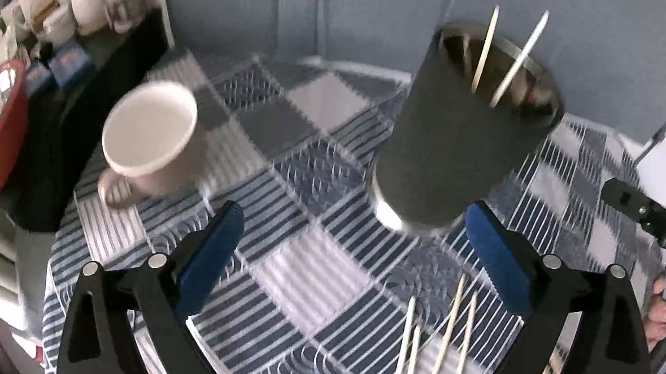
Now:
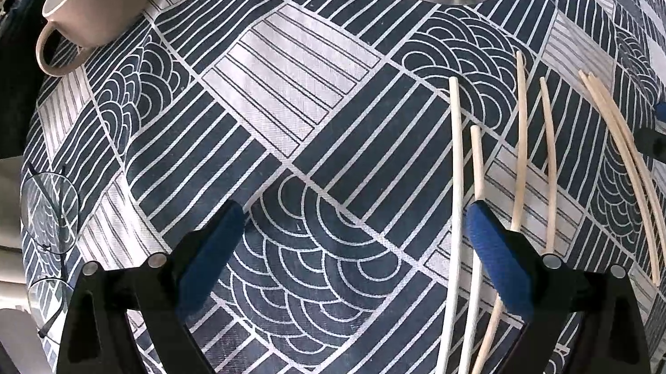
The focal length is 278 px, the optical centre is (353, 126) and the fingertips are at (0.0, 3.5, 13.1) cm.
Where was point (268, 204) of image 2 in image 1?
[295, 357]
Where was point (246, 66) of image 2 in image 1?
[285, 270]
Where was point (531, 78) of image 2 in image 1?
[466, 293]
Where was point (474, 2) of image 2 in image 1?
[445, 231]
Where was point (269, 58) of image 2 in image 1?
[301, 269]
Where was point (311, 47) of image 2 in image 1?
[328, 267]
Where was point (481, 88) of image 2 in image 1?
[430, 301]
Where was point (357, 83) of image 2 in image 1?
[355, 297]
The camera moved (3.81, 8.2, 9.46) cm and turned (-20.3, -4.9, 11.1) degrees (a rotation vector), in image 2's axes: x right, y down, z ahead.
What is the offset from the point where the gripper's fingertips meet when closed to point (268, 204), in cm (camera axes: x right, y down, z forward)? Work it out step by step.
In image 1: (295, 357)
Lens distortion: noticeable, but triangulation still works here
With the camera's turn undone = (295, 357) rotated by (20.3, 4.9, -11.1) degrees = (356, 227)
Parallax in x = 356 - 268 = 88 px
Pixels from centre = 356 - 353 = 3 px
Depth = (focal length * move right - pixels from centre * move ahead) / parallax = (278 * 3.81 - 3 * 9.46) / 88 = (1059.18 - 28.38) / 88 = 1030.8 / 88 = 11.7 cm
Right of the camera ≈ -3.8 cm
Down from the camera ≈ 3.5 cm
From the fingertips = (right, down, depth) - fingertips = (-3.8, 3.5, 11.7) - (0.0, 3.5, 13.1) = (-3.8, 0.0, -1.4) cm
Between the fingers? maybe
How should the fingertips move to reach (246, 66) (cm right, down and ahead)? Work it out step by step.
In image 1: (285, 270)
Lens distortion: too large to triangulate
Depth ≈ 14.3 cm
Right of the camera ≈ -5.9 cm
Down from the camera ≈ -3.4 cm
From the fingertips = (right, down, depth) - fingertips = (-5.9, -3.4, 14.3) - (0.0, 3.5, 13.1) = (-5.9, -6.9, 1.2) cm
Between the fingers? no
